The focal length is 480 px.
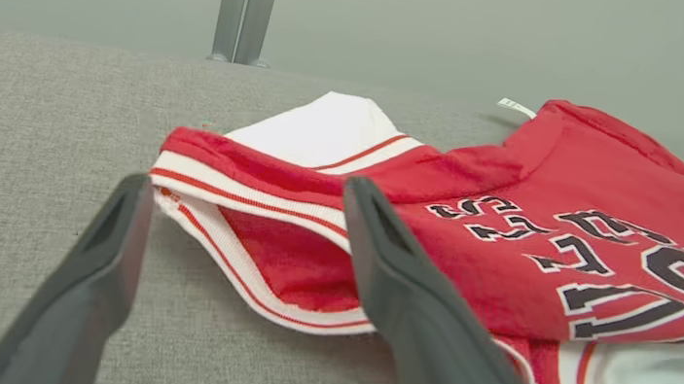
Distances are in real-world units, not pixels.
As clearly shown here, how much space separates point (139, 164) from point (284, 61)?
1.700 feet

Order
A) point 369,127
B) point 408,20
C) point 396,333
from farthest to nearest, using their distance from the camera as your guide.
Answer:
point 408,20
point 369,127
point 396,333

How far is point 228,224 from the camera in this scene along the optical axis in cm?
20.0

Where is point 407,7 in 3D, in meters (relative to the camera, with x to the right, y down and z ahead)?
(0.093, -0.272, 0.721)

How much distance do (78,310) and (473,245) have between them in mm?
199

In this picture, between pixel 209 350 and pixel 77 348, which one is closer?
pixel 77 348

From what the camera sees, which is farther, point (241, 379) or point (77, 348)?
point (241, 379)

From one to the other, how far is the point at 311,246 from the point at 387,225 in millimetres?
115

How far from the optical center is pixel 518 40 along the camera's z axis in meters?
0.815

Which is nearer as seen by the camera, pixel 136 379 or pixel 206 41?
pixel 136 379

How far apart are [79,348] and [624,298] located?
235 millimetres

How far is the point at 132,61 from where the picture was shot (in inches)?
13.33

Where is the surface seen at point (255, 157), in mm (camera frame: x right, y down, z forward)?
(-41, -17, 226)

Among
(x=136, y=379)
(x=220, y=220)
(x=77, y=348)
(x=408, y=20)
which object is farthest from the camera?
(x=408, y=20)

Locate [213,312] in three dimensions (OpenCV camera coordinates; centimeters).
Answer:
(-5.2, 4.9, 18.9)

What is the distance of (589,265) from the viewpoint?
0.263 m

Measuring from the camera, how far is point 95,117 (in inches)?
10.13

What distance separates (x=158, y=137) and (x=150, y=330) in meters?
0.126

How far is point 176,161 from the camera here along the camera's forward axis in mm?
199

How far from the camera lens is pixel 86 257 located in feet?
0.240

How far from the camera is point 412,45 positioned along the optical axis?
0.765 m

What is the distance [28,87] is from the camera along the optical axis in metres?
0.257

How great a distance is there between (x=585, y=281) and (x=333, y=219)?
12.2 cm
